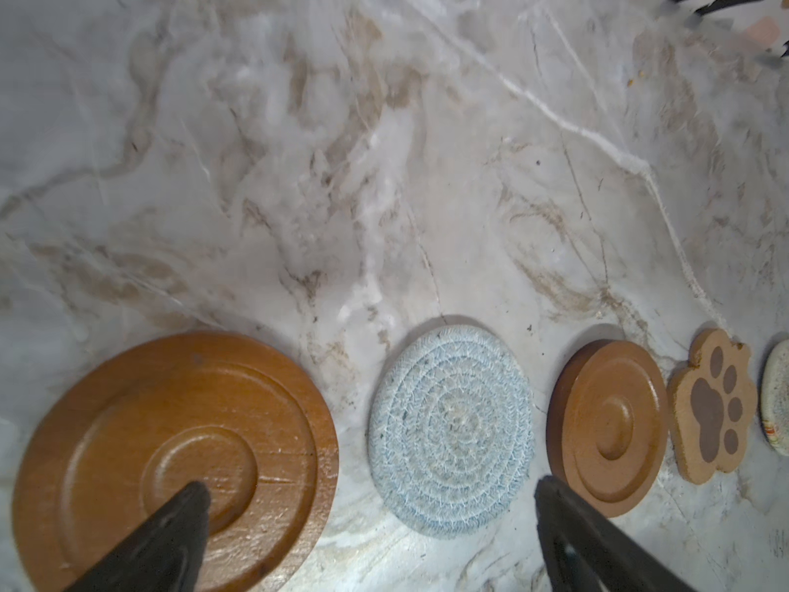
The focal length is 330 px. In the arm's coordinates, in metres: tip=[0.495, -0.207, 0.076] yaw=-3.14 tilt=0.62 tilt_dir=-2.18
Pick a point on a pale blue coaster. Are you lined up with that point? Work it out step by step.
Pale blue coaster: at (449, 418)
Spot straight below the gripper: (317, 439)
Gap right in the image ≈ 0.072 m
Gap up in the image ≈ 0.000 m
Image right, in the arm's axes = (cos(yaw), sin(yaw)) = (cos(-3.14), sin(-3.14)) = (-1.000, -0.002)
Image up, in the arm's axes = (-sin(yaw), cos(yaw)) = (0.002, -1.000)
Move = gap right * image right + gap up * image up = 0.072 * (-1.000, -0.002) + 0.000 * (0.002, -1.000) = (-0.072, 0.000) m
Target = tip + move = (0.495, -0.207) + (-0.072, 0.000) = (0.423, -0.207) m
Distance to move = sqrt((-0.072)^2 + 0.000^2) = 0.072 m
Lined up (within 0.02 m)? 0.072 >= 0.02, so no
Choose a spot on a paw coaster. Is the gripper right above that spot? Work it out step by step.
Paw coaster: at (712, 389)
Spot straight below the gripper: (317, 439)
Gap right in the image ≈ 0.334 m
Gap up in the image ≈ -0.004 m
Image right, in the arm's axes = (cos(yaw), sin(yaw)) = (cos(-3.14), sin(-3.14)) = (-1.000, -0.002)
Image up, in the arm's axes = (-sin(yaw), cos(yaw)) = (0.002, -1.000)
Move = gap right * image right + gap up * image up = 0.334 * (-1.000, -0.002) + (-0.004) * (0.002, -1.000) = (-0.334, 0.003) m
Target = tip + move = (0.495, -0.207) + (-0.334, 0.003) = (0.161, -0.204) m
Distance to move = sqrt((-0.334)^2 + 0.003^2) = 0.334 m
Lined up (within 0.02 m)? 0.334 >= 0.02, so no
